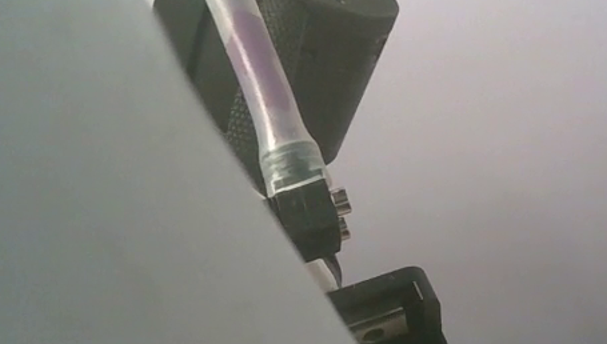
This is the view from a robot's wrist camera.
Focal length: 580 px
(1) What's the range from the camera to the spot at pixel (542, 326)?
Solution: 60 centimeters
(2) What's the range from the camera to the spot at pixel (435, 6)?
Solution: 51 centimeters
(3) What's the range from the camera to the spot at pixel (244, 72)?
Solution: 13 centimeters
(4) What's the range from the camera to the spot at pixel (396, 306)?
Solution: 16 centimeters
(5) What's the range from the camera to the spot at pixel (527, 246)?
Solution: 57 centimeters
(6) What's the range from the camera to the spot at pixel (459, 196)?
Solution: 57 centimeters
